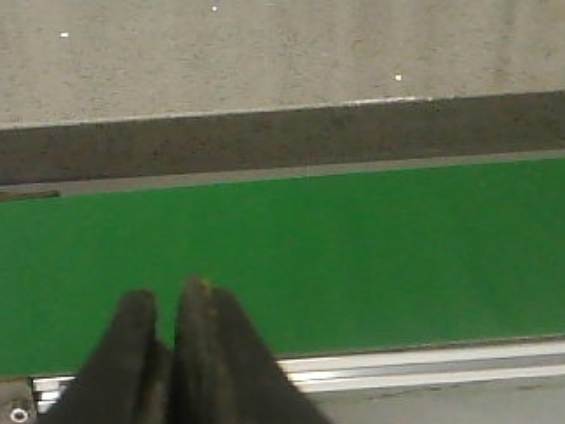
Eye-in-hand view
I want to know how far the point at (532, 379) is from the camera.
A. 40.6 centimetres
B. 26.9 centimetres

A.

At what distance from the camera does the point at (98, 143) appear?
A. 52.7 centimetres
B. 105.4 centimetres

A.

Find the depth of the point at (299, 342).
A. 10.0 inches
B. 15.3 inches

B.

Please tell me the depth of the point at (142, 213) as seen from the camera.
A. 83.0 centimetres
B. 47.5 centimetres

B.

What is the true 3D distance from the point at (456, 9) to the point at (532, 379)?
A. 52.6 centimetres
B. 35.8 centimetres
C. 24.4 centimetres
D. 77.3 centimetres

B.

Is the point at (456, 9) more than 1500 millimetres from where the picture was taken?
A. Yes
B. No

B.

